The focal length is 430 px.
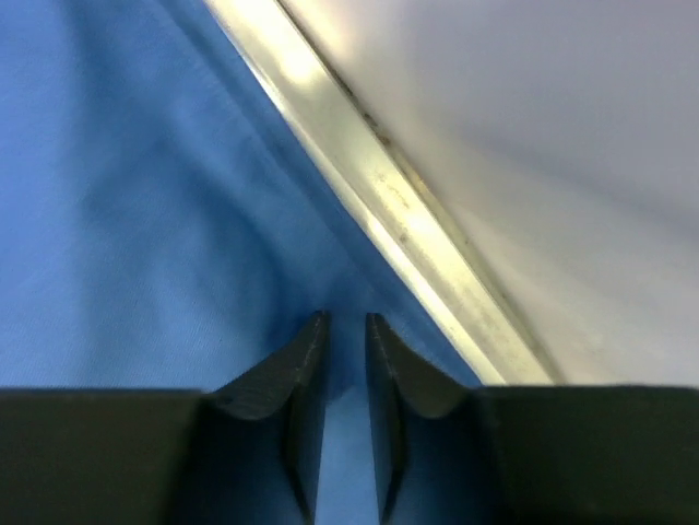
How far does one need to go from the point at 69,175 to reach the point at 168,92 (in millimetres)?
37

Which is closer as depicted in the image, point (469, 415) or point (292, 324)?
point (469, 415)

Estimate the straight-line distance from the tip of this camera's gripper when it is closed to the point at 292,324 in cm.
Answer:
2.4

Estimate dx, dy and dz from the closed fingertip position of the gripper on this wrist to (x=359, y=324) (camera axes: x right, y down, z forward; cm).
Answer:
(0.8, 0.6, 1.8)

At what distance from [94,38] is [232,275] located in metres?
0.079

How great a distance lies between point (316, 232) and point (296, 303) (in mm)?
28

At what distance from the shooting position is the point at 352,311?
168 mm

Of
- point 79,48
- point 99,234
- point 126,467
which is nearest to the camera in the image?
point 126,467

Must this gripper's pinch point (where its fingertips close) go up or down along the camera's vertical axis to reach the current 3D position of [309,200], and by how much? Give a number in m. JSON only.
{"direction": "up", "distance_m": 0.040}

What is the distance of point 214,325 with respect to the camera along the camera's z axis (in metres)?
0.150

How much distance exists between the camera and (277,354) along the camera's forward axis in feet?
0.332

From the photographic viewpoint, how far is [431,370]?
91 millimetres

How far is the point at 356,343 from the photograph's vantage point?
0.164m

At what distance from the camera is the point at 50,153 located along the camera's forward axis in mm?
116

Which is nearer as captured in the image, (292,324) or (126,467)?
(126,467)

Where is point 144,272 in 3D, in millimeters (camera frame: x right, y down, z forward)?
(-67, 4, 141)

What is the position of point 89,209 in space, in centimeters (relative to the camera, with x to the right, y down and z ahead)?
(-7.7, -1.5, 12.6)

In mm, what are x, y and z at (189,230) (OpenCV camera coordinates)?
(-53, -10, 143)

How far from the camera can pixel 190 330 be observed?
147 mm

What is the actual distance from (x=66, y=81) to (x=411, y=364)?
0.111 m

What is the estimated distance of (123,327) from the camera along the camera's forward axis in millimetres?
142

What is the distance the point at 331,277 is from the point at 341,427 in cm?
5.9

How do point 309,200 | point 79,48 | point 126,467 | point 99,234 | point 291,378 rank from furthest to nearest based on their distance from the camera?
point 309,200
point 99,234
point 79,48
point 291,378
point 126,467

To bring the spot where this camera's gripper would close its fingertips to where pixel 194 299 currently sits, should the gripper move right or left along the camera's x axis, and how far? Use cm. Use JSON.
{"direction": "left", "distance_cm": 5.0}

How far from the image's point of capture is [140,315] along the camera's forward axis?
0.470 ft

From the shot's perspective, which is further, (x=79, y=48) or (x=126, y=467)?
(x=79, y=48)

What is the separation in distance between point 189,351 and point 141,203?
5.2cm
